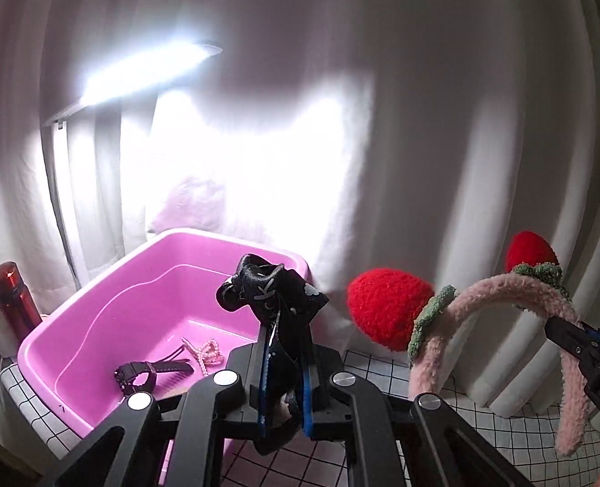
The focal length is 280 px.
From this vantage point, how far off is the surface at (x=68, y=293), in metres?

About 0.428 metres

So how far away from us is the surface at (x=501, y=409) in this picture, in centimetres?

About 34.8 centimetres

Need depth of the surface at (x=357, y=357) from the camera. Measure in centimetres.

About 48.9 centimetres

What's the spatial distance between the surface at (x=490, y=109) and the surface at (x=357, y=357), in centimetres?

About 46.0 centimetres

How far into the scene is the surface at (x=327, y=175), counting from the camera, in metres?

About 0.327 metres

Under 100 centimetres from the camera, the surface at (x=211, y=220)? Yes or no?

Yes

